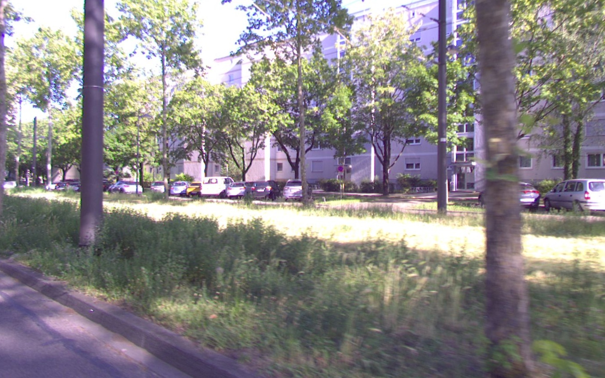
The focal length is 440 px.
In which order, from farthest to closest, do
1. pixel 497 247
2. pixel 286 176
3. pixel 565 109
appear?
pixel 286 176 > pixel 565 109 > pixel 497 247

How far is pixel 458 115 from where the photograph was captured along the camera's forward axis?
2888 centimetres

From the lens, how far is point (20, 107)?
184 feet

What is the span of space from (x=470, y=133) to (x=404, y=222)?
31249mm

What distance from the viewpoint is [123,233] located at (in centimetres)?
765

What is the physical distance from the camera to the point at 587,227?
1039cm

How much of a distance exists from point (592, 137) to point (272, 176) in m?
39.7

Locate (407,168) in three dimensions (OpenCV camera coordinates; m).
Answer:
(11.72, -2.23, 48.24)

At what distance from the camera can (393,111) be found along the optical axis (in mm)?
31051

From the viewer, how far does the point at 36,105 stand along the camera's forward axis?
2203 inches

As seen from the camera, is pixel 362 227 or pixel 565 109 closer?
pixel 362 227

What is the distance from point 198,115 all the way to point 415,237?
4286 cm

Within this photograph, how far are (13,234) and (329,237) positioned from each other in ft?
20.0

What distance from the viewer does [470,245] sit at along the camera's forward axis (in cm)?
854

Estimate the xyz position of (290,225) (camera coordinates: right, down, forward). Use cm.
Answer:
(-32, 101, 1270)

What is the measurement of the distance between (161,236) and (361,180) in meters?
43.1

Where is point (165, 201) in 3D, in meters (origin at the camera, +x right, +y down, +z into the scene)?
(-7.95, 0.67, 26.64)

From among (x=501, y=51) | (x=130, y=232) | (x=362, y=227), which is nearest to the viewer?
(x=501, y=51)

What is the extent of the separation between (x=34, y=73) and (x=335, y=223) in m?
47.2

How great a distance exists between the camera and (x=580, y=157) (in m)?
30.3

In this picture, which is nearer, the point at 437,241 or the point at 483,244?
the point at 483,244

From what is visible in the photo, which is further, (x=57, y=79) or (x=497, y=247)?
(x=57, y=79)

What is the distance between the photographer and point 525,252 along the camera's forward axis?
7.77 m
